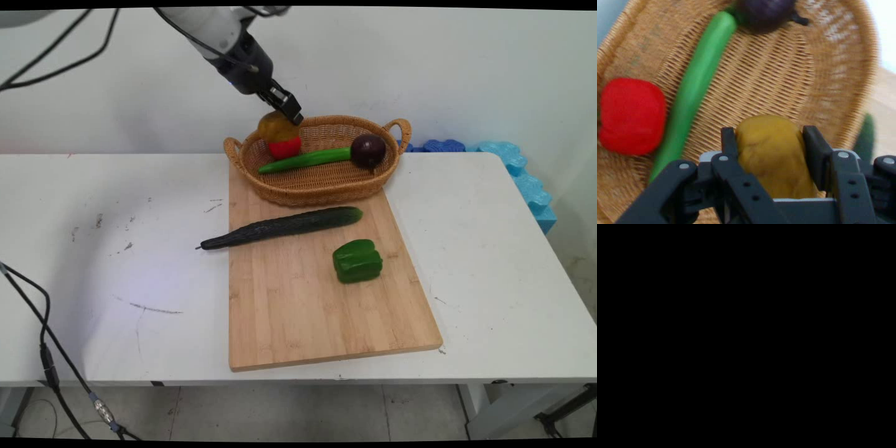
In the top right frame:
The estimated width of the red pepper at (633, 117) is 6 cm.
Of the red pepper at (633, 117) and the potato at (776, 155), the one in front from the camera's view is the potato.
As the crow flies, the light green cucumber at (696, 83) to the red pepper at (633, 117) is 9 cm.
